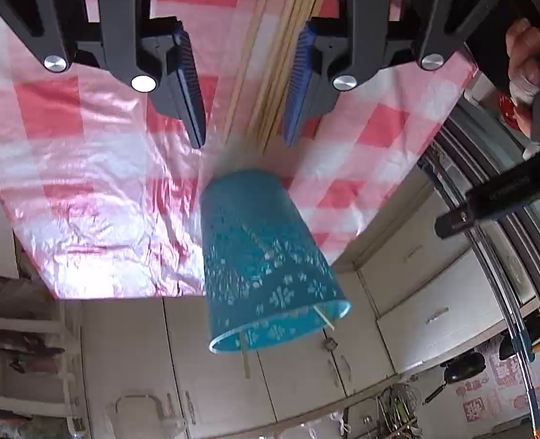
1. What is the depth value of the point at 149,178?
about 10.6 inches
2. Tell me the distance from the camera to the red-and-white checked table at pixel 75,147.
about 8.3 inches
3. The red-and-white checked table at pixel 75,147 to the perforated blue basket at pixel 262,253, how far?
about 7.4 inches
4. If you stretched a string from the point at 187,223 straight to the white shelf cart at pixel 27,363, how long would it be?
about 38.1 inches
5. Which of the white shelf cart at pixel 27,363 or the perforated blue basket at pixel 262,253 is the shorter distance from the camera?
the perforated blue basket
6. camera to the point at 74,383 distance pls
about 28.6 inches
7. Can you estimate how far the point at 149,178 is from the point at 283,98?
about 5.8 inches
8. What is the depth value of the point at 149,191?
about 11.2 inches
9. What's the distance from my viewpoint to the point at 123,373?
about 35.9 inches
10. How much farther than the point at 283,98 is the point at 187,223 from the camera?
about 4.1 inches
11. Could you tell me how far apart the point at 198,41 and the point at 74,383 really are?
about 42.2 inches
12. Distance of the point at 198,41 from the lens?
about 7.0 inches
